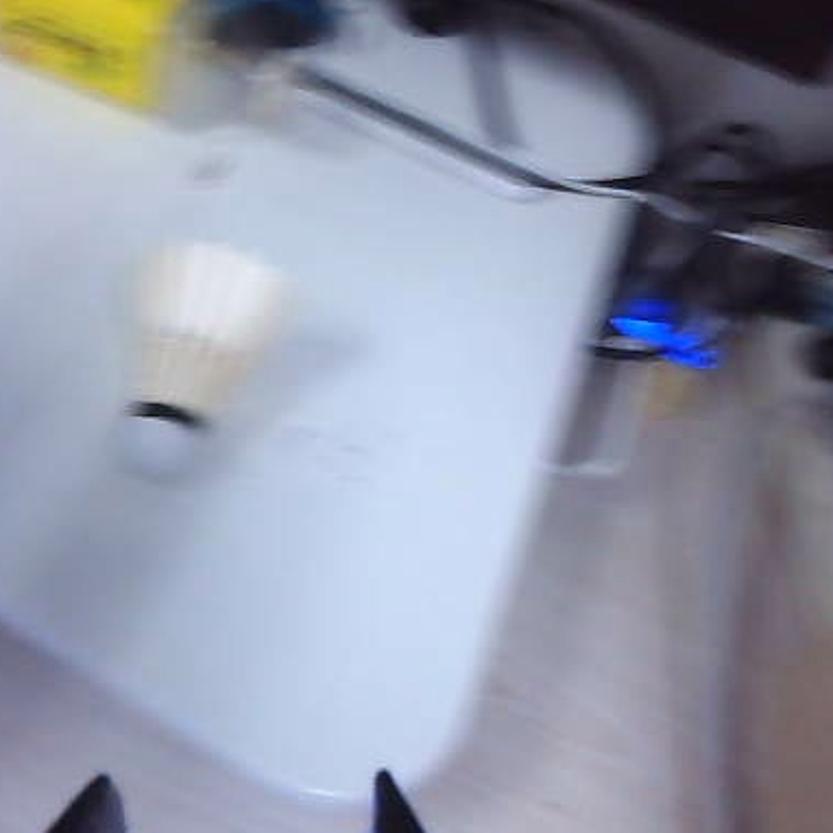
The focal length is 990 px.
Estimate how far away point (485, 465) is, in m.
0.41
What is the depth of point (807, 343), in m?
0.52
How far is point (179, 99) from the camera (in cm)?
47.1
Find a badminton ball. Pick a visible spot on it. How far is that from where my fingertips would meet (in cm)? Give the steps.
Where the fingertips would meet: at (253, 786), depth ≈ 9.6 cm
Badminton ball: at (210, 304), depth ≈ 36.7 cm
Ahead = object depth - fingertip depth = 36.7 - 9.6 = 27.1 cm
Right of the fingertips ≈ -4.1 cm
Down from the fingertips ≈ -7.3 cm
Distance = sqrt(ahead^2 + right^2 + down^2) = sqrt(27.1^2 + (-4.1)^2 + (-7.3)^2) = 28.4 cm
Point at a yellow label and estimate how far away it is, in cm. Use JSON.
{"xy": [83, 9], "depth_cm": 44.4}
